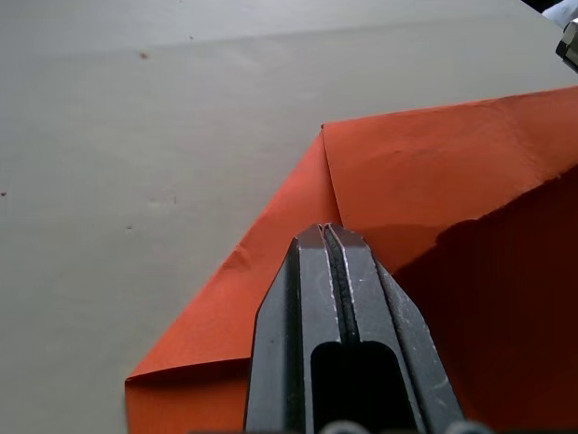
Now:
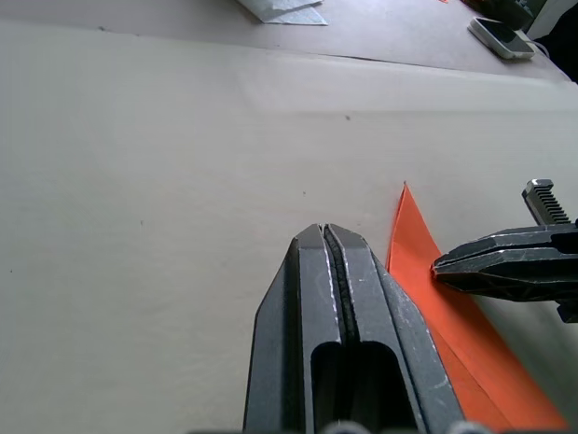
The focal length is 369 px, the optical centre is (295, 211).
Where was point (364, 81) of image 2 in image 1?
[190, 8]
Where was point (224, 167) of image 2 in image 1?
out of view
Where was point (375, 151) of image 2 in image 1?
[193, 101]
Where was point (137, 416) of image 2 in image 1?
out of view
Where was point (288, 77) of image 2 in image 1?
[35, 11]
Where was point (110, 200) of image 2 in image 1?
out of view
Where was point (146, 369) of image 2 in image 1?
out of view
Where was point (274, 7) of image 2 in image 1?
out of view
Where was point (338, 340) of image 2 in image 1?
on the gripper
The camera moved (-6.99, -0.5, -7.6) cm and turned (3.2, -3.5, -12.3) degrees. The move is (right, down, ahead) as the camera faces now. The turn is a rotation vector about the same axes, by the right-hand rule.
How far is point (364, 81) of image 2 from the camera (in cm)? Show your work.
In image 1: (190, 8)
Lens distortion: small
Corrected for the turn = (190, 8) rotated by (-3.2, 3.5, 12.3) degrees = (258, 22)
Shift in x = 258 - 364 = -106 px
Pixels from centre = 258 - 295 = -37 px
Depth = (focal length · move right - pixels from centre · move ahead) / shift = (369 · (-6.99) - (-37) · (-7.6)) / (-106) = (-2579.31 - 281.2) / (-106) = -2860.51 / (-106) = 27.0 cm
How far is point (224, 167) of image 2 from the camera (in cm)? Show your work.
In image 1: out of view, so can't triangulate
Depth by eye ≈ 16.3 cm
